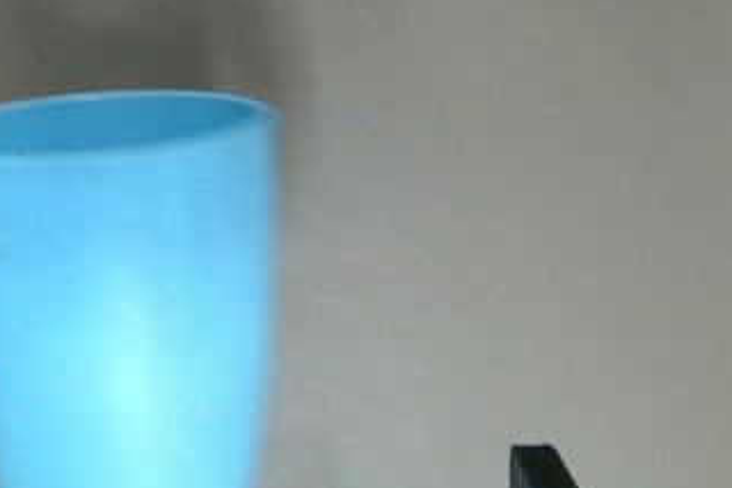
Operator: Along the approach axis only, how far from the fingertips to the cup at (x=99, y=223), in inches?
Robot: 0.3 inches
Operator: how to center the jaws on the cup? left or right, up or down, how much
(Unit: inches)
Robot: left by 1.1 inches; up by 1.7 inches
